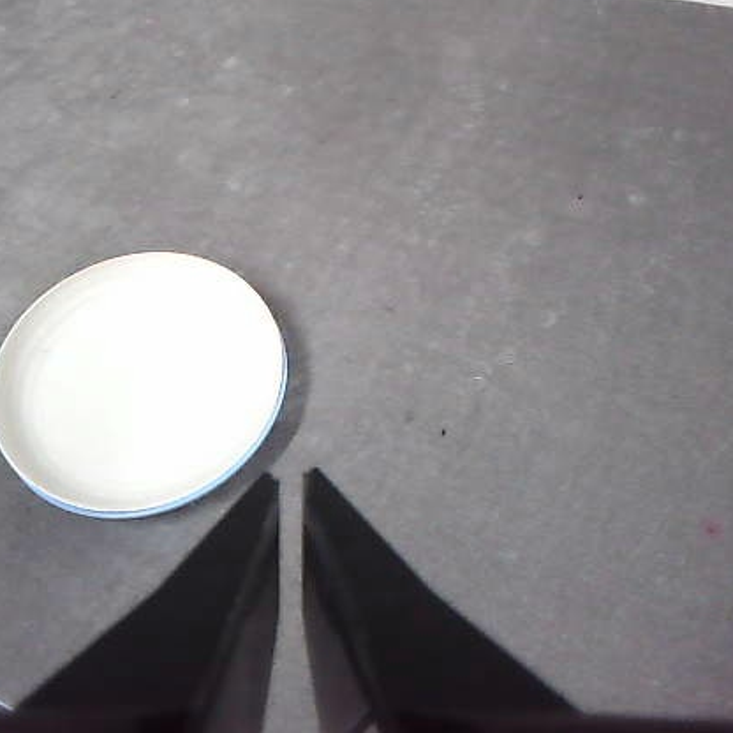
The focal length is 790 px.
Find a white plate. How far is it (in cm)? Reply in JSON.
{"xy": [136, 385], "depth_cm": 55.5}
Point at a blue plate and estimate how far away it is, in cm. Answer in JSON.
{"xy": [106, 511], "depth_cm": 48.9}
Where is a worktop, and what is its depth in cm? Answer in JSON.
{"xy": [554, 238], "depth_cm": 59.7}
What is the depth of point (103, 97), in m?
0.785
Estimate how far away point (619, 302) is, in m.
0.554
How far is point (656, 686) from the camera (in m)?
0.407
